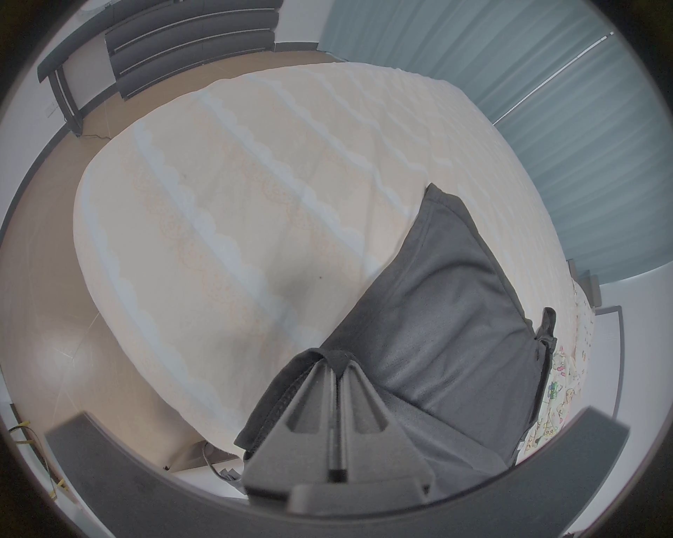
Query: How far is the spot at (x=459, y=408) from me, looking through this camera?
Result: Roughly 134 mm.
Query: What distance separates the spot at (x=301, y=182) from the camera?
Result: Approximately 145 mm.
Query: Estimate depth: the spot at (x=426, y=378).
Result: Somewhere near 134 mm.
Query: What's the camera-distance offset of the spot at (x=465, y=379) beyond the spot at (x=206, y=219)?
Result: The spot at (x=465, y=379) is 34 mm farther back.
